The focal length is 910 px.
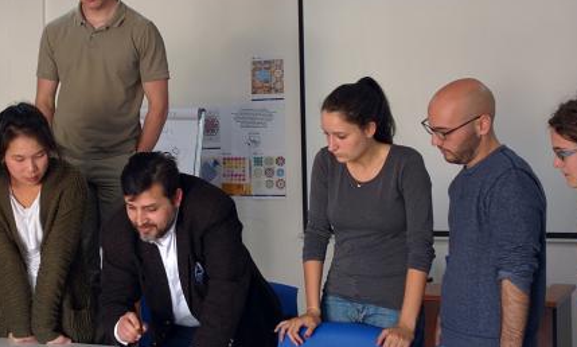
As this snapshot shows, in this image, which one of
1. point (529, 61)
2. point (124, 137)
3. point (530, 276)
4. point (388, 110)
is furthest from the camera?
point (529, 61)

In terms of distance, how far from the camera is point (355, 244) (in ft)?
9.45

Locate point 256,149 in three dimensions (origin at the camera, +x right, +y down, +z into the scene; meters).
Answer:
(-0.20, -0.15, 5.67)

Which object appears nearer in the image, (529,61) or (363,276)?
(363,276)

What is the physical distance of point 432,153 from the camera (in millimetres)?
5336

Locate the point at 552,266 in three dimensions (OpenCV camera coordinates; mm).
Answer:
(1438, 512, 5161)

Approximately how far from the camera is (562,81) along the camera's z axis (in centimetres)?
509

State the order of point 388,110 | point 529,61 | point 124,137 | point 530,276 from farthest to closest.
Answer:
point 529,61 → point 124,137 → point 388,110 → point 530,276

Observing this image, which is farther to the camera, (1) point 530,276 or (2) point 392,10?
(2) point 392,10

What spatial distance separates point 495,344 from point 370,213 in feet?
1.86

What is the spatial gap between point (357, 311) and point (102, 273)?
0.80 metres

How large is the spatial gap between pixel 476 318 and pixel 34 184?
1418 millimetres

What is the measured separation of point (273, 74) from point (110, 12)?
2.24m

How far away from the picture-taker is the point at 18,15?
6.12 m

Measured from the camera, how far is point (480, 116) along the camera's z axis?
101 inches

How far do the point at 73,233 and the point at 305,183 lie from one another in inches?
112

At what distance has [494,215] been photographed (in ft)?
8.09

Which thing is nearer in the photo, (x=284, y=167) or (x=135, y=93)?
(x=135, y=93)

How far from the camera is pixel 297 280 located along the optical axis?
565 cm

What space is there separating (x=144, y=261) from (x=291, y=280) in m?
2.98

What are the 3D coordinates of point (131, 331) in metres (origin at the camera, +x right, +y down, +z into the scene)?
(-0.46, 0.47, 2.66)

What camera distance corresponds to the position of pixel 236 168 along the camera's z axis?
5.71 meters

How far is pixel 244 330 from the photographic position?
289 cm
